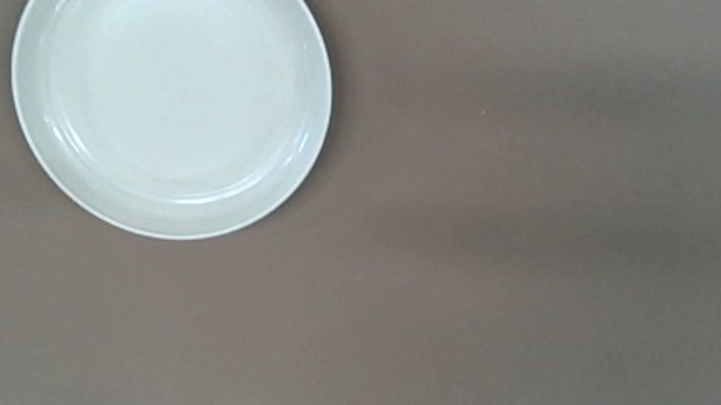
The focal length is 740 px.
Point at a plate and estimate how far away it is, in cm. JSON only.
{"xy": [174, 75], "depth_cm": 47.2}
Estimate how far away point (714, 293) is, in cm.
51.3
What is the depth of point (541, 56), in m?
0.462
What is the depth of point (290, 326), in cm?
54.0
